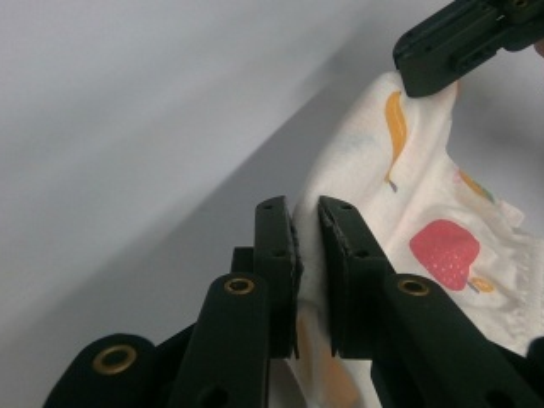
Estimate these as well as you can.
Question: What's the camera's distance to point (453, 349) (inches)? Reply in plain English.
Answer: The camera sees point (453, 349) at a depth of 2.1 in.

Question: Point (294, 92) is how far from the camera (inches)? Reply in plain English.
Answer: Point (294, 92) sits 7.5 in from the camera.

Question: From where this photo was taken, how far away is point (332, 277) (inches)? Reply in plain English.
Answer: Point (332, 277) sits 3.2 in from the camera.

